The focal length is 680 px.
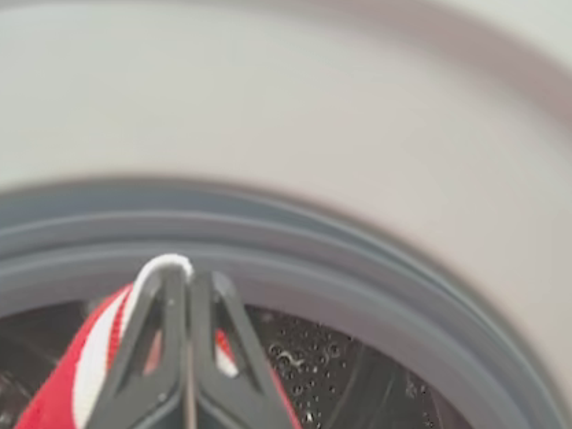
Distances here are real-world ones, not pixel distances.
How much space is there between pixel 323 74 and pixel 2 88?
75 mm

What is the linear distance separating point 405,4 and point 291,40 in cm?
2.8

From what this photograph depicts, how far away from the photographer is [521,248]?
7.79 inches

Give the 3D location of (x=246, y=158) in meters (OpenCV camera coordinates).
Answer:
(-0.010, -0.013, 0.165)

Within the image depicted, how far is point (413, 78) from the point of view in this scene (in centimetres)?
16.9

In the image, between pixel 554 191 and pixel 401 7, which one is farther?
pixel 554 191

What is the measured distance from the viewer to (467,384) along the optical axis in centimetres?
19.9

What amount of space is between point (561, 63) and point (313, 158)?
0.07 m

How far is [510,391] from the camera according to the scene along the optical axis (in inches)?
8.15

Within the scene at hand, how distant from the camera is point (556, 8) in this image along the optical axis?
0.17m

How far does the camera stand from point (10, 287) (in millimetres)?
156

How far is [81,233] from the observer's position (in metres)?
0.16

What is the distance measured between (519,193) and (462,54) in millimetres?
44

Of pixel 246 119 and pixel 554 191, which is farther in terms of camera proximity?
pixel 554 191

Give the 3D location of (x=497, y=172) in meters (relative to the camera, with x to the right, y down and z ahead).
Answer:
(0.055, -0.011, 0.187)

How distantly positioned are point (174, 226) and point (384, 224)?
0.06 metres

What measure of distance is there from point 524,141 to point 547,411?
3.22 inches

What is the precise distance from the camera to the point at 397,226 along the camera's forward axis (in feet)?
0.60

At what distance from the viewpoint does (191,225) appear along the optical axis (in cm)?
16.4

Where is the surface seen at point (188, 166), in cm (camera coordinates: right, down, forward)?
(-2.4, -1.1, 16.1)
